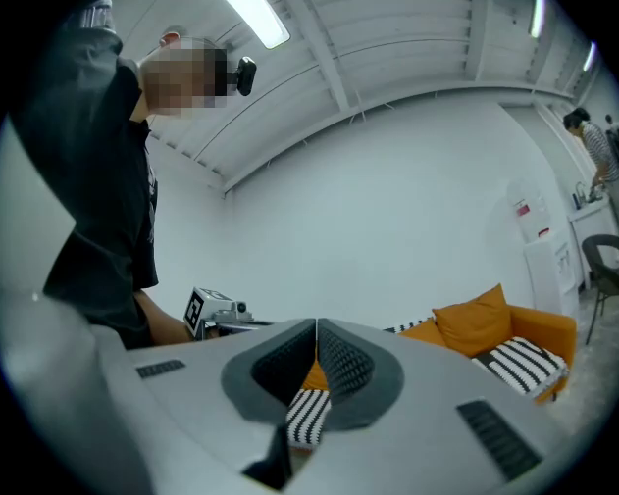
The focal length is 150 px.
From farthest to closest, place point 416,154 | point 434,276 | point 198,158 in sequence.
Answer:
point 198,158
point 416,154
point 434,276

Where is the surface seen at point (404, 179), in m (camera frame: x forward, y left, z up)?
(1.042, -0.794, 0.569)

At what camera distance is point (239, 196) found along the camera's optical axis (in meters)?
1.949

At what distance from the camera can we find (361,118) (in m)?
1.310

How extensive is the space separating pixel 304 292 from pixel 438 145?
183.7 centimetres

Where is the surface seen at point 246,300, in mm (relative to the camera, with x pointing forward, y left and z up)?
(1529, 695, -585)

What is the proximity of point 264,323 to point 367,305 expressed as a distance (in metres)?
0.974

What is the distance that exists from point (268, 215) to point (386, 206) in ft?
3.990

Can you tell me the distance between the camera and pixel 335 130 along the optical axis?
56.73 inches

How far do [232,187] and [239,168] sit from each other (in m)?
0.365

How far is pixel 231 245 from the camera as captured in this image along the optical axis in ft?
5.941

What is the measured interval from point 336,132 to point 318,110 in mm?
341

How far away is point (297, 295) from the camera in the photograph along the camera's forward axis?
1277mm

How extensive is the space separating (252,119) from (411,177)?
5.625ft

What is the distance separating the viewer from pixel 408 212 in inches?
39.22

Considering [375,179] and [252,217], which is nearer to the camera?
[375,179]

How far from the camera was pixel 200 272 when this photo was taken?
4.651 ft

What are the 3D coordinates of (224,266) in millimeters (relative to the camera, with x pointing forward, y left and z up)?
(1711, 1066, -234)

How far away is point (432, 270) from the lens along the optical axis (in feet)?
2.805

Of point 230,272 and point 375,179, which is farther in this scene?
point 230,272

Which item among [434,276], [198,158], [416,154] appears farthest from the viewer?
[198,158]

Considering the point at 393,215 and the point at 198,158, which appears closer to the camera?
the point at 393,215

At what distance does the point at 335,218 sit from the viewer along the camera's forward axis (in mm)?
1264
